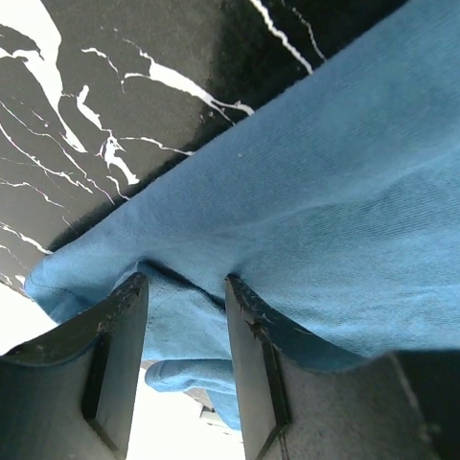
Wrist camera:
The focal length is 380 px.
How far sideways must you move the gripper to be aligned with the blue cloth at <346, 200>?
Something like 4.0 cm right.
